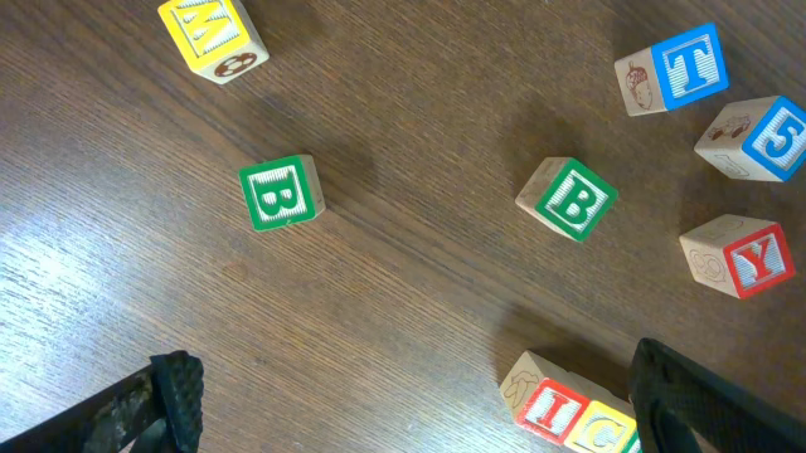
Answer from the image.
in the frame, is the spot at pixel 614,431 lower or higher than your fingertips The spot at pixel 614,431 is lower in the frame.
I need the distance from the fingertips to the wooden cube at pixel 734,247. My estimate: 19.6 centimetres.
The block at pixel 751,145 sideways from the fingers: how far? Close to 16.5 centimetres right.
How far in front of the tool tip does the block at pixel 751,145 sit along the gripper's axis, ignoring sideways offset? The block at pixel 751,145 is 11.8 centimetres ahead.
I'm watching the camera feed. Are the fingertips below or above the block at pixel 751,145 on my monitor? The fingertips appear below the block at pixel 751,145 in the image.
